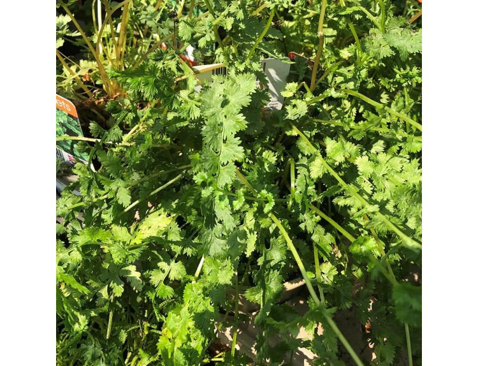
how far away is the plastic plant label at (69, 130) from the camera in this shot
83.1 cm.
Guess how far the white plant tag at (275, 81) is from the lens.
80.8 cm.
